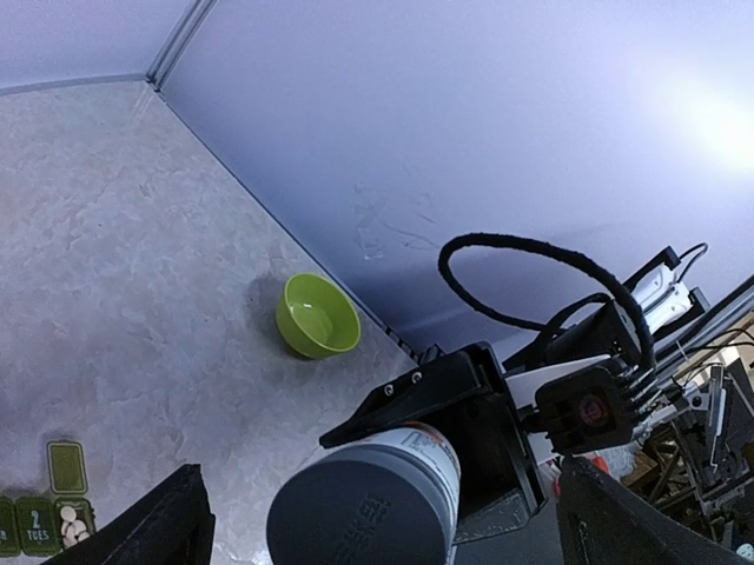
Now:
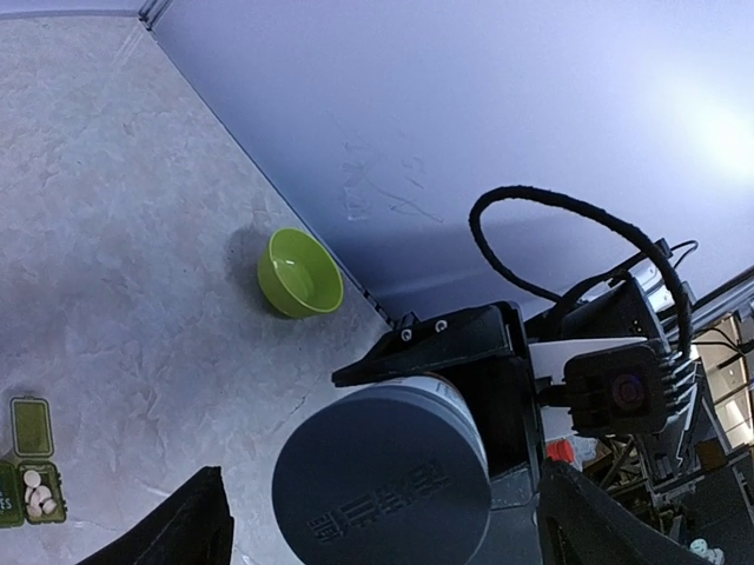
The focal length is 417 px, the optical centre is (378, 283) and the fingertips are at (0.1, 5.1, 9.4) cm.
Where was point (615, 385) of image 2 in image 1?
[581, 406]
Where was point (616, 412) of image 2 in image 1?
[587, 431]
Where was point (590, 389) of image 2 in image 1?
[561, 412]
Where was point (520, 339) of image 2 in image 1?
[495, 376]
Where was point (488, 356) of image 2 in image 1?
[463, 398]
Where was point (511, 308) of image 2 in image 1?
[482, 349]
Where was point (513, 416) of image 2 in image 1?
[497, 447]
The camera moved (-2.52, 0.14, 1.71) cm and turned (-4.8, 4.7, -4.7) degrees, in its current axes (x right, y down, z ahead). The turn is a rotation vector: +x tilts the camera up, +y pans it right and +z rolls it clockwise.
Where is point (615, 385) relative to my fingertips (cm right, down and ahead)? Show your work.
Match in image 1: (581, 406)
Lens distortion: too large to triangulate
Depth by eye ≈ 14.0 cm
Right of the camera ≈ 9.2 cm
Down from the camera ≈ 4.0 cm
From the fingertips = (right, down, depth) − fingertips = (9.2, 4.0, 14.0) − (0.1, 5.1, 9.4) = (9.1, -1.1, 4.6) cm
Is that point where the fingertips would close? no
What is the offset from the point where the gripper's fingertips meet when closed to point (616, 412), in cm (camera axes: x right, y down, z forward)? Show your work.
Match in image 1: (587, 431)
Lens distortion: too large to triangulate
Depth by eye ≈ 13.8 cm
Right of the camera ≈ 9.2 cm
Down from the camera ≈ 5.0 cm
From the fingertips = (right, down, depth) − fingertips = (9.2, 5.0, 13.8) − (0.1, 5.1, 9.4) = (9.1, -0.1, 4.4) cm
Is that point where the fingertips would close? no
